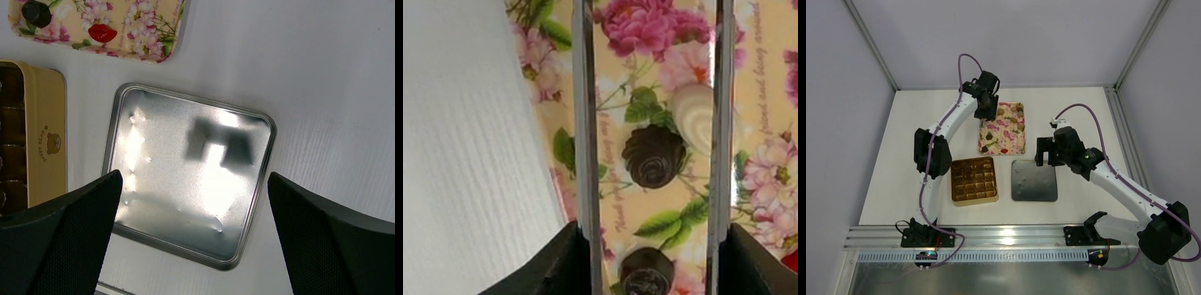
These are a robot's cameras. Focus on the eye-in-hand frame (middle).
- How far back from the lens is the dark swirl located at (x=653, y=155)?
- 240mm
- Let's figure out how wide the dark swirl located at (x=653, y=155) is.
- 28mm
